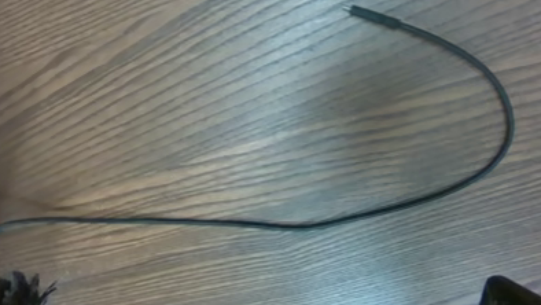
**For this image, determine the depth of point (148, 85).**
The depth is 35.7 cm.

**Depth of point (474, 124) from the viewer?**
About 32.1 cm from the camera.

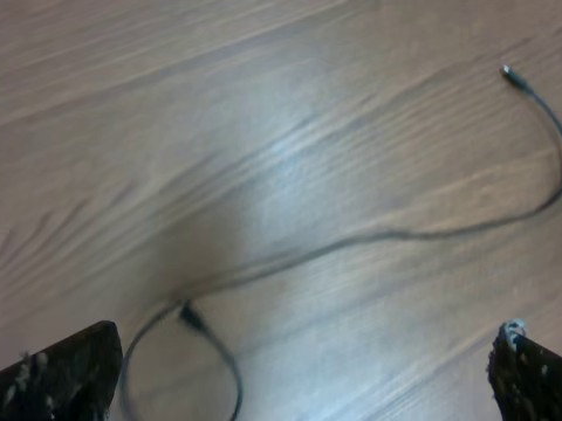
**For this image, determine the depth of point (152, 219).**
The depth is 37.7 cm.

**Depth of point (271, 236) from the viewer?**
About 38.6 cm from the camera.

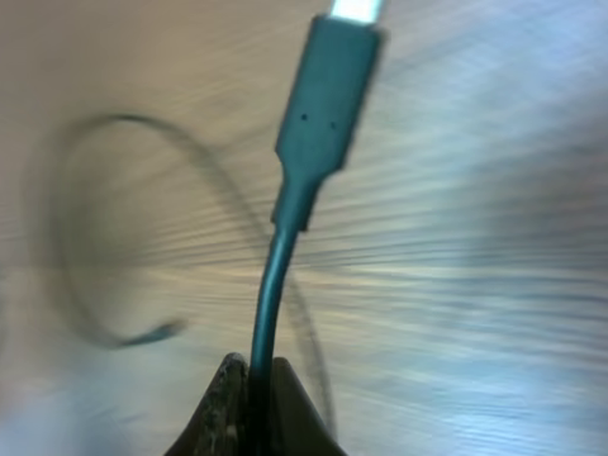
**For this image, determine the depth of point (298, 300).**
The depth is 28.8 cm.

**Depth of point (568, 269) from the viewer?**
About 20.6 cm from the camera.

